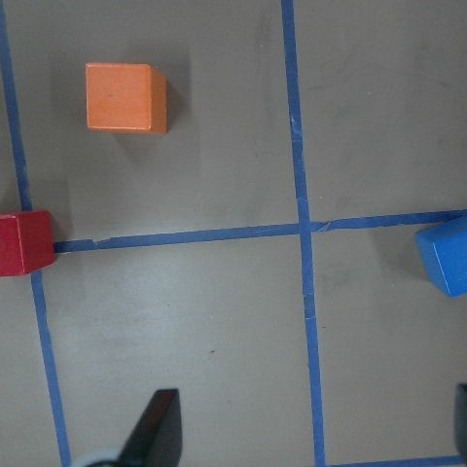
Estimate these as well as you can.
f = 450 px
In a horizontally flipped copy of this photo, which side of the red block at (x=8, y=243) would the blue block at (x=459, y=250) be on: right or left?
Left
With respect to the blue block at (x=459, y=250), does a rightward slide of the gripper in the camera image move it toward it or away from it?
Toward it
